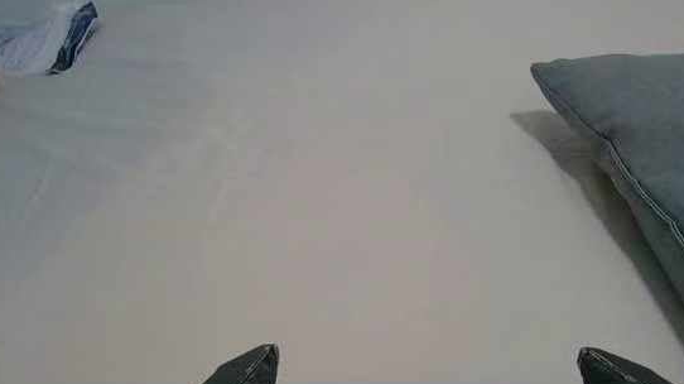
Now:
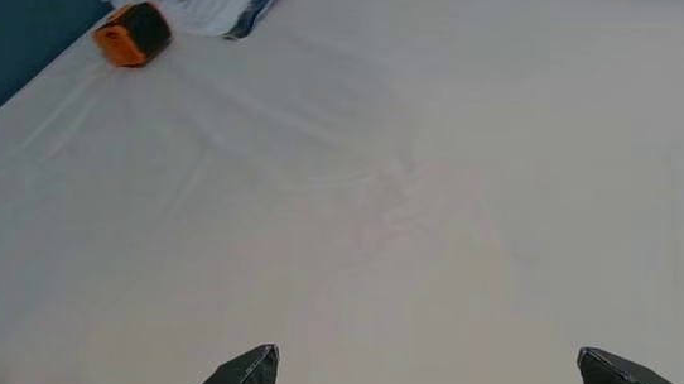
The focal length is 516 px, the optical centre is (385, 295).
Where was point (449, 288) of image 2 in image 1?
[278, 207]
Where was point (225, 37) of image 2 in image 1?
[48, 72]
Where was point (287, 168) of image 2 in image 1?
[127, 159]
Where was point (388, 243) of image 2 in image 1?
[223, 189]
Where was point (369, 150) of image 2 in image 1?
[197, 129]
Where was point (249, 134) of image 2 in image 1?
[88, 142]
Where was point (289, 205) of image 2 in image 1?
[135, 184]
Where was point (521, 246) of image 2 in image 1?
[331, 165]
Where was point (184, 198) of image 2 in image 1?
[38, 205]
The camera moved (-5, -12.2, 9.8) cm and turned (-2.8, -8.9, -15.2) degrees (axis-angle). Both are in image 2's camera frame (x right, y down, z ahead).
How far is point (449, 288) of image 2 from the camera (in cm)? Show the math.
Match in image 1: (278, 207)
Lens distortion: small
Without the rotation = (278, 207) rotated by (2.8, 8.9, 15.2) degrees = (388, 168)
Shift in y = 168 - 288 = -120 px
Pixels from centre = 168 - 295 = -127 px
Depth = (focal length × move down - pixels from centre × move ahead) / shift = (516 × (-12.2) - (-127) × 9.8) / (-120) = (-6295.2 - (-1244.6)) / (-120) = -5050.6 / (-120) = 42.1 cm
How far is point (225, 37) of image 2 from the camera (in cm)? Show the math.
Match in image 1: (48, 72)
Lens distortion: small
Without the rotation = (48, 72) rotated by (2.8, 8.9, 15.2) degrees = (212, -7)
Shift in y = -7 - 37 = -44 px
Pixels from centre = -7 - 295 = -302 px
Depth = (focal length × move down - pixels from centre × move ahead) / shift = (516 × (-12.2) - (-302) × 9.8) / (-44) = (-6295.2 - (-2959.6)) / (-44) = -3335.6 / (-44) = 75.8 cm
